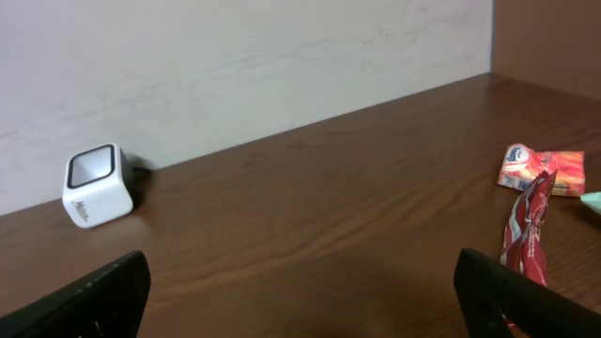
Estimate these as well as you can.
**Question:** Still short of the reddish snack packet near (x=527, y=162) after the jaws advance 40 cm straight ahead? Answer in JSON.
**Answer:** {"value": false}

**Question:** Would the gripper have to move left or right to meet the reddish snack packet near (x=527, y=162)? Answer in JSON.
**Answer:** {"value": "right"}

